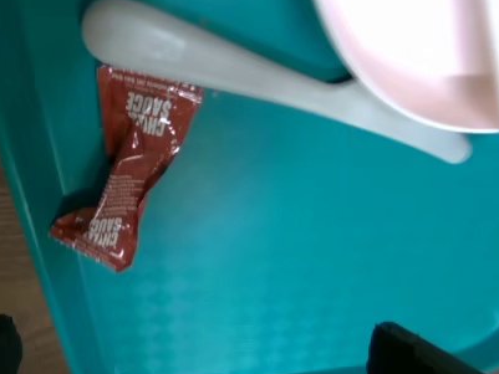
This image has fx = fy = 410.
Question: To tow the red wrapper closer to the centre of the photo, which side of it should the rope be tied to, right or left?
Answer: right

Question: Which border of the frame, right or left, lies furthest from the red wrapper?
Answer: right

